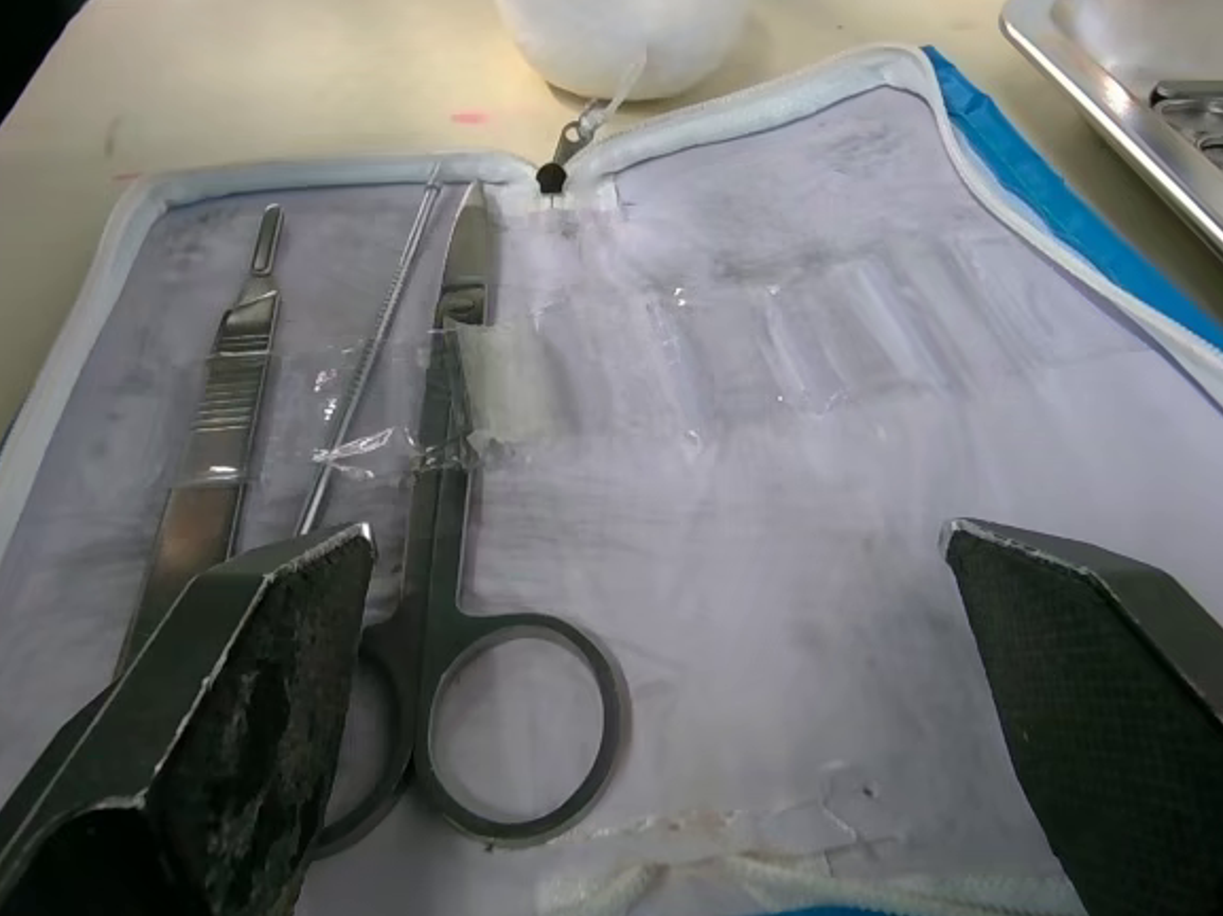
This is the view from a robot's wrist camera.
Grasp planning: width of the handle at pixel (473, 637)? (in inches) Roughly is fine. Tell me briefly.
The true width of the handle at pixel (473, 637) is 1 in.
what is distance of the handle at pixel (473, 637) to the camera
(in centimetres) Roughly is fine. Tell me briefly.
The z-distance from the camera to the handle at pixel (473, 637) is 10 cm.
